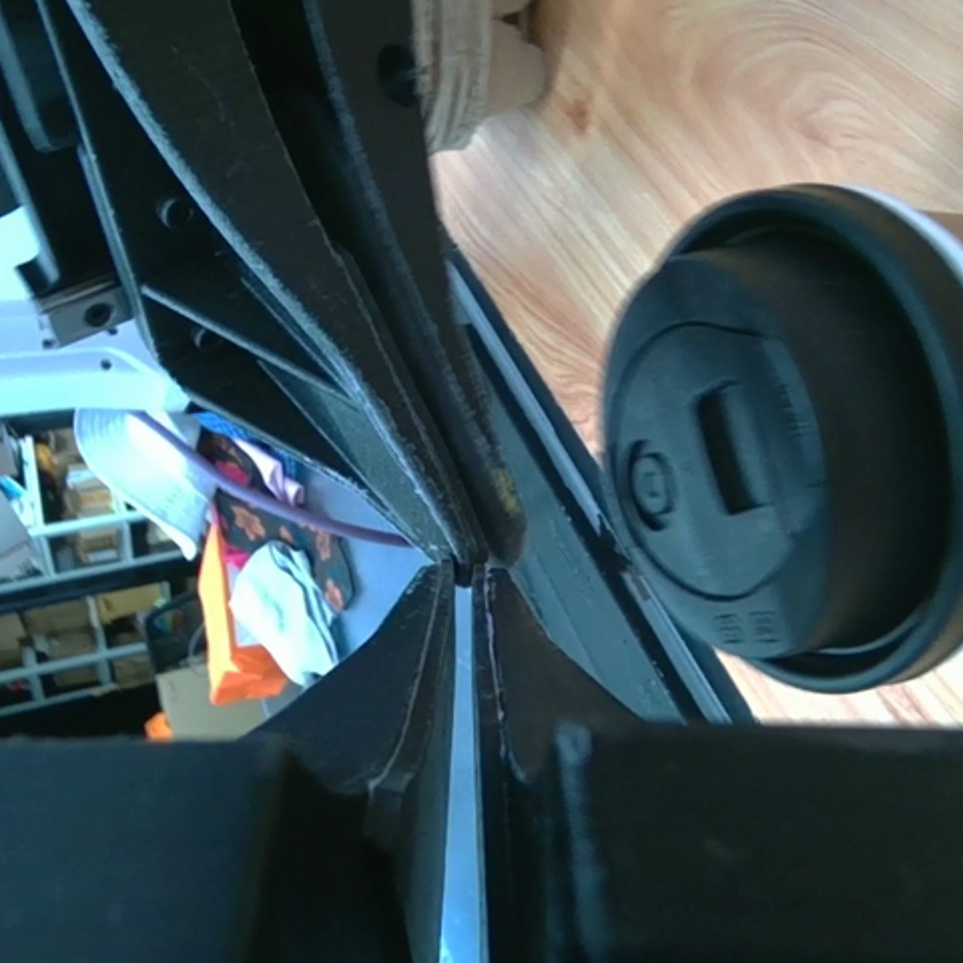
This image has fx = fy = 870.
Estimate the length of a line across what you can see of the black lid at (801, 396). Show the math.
True size ≈ 8.3 cm
Endpoints: (766, 193), (852, 689)
Apparent size = √((852 − 766)² + (689 − 193)²) = 503 px
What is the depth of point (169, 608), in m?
4.165
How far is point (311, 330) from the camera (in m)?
0.133
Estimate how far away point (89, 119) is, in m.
0.132
